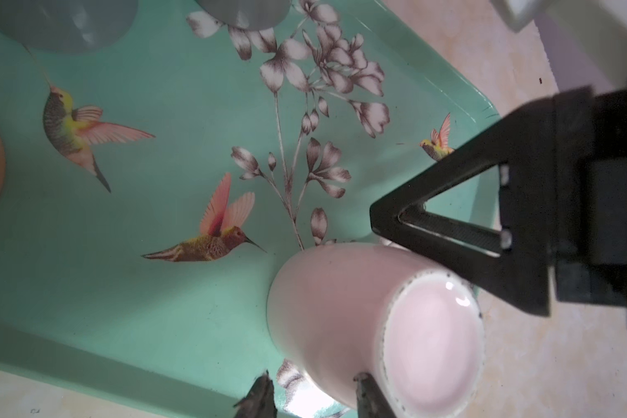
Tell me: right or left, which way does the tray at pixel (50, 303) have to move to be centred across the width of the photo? right
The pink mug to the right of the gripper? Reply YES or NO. YES
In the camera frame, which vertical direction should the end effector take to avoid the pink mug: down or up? down
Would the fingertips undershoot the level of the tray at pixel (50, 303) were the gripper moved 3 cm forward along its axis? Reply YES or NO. YES
